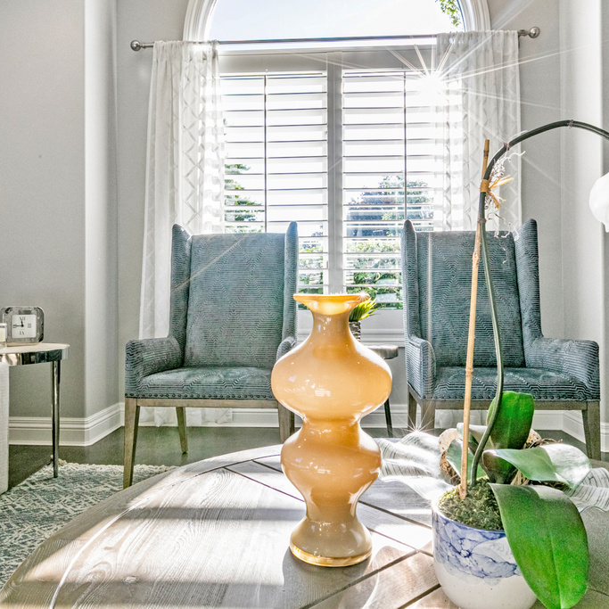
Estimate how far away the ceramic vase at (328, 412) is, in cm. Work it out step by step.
Opposite edges: (332, 295), (332, 566)
Physical size ≈ 35.6 cm
Apparent size = 566 − 295 = 271 px
Focal length ≈ 540 px
Distance = focal length × physical size ÷ apparent size = 540 × 35.6 ÷ 271 = 70.9 cm
